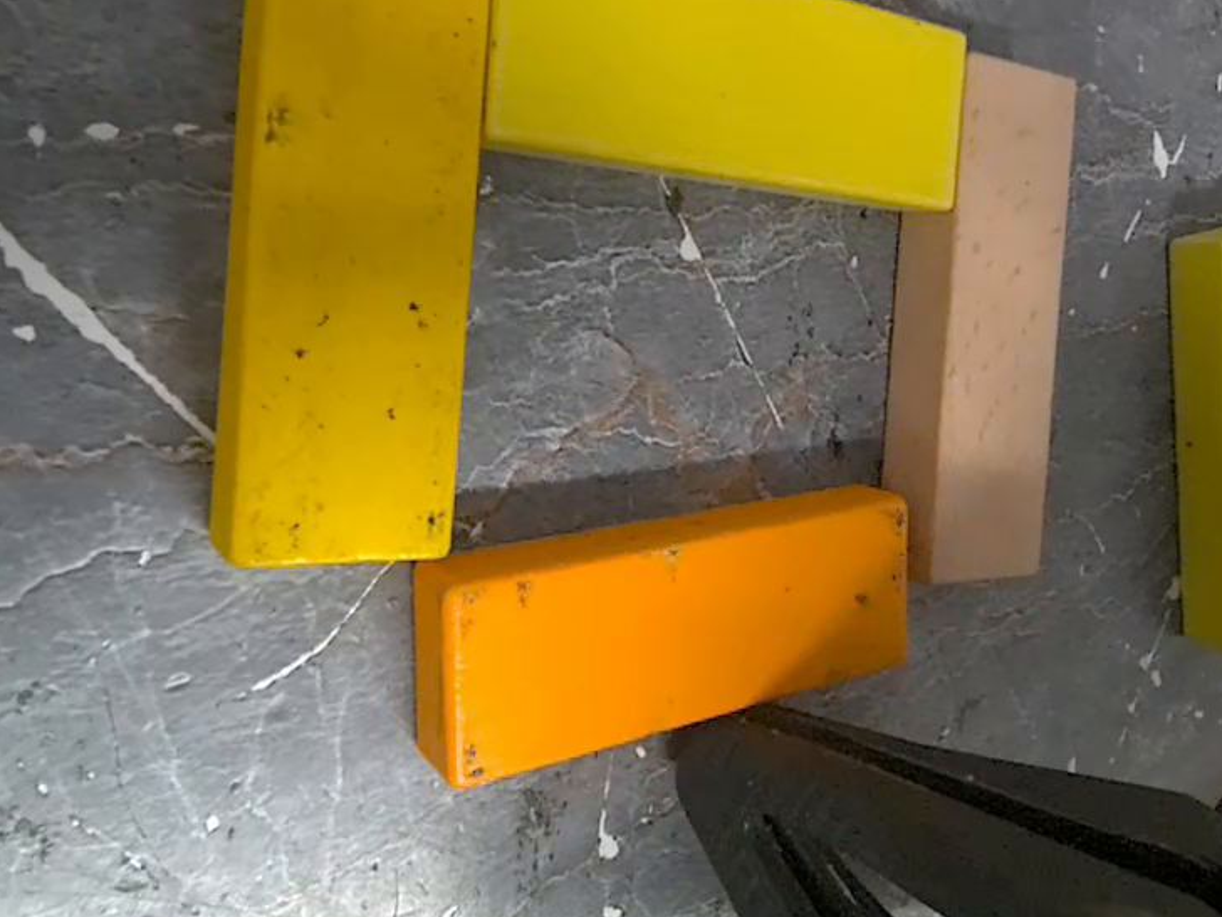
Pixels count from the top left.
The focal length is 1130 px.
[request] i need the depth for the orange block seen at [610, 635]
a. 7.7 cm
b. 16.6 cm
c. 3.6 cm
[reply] b
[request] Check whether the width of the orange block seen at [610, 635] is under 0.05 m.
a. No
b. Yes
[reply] b
